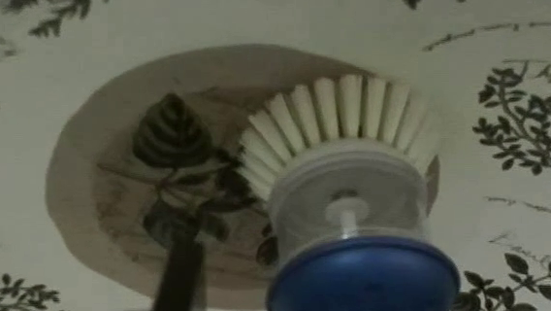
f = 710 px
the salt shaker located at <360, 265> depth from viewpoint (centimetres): 19
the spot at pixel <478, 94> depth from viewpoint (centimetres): 24
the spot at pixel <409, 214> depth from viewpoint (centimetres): 21
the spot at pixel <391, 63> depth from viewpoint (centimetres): 23
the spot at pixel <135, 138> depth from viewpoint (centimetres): 25
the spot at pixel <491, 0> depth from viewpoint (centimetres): 20
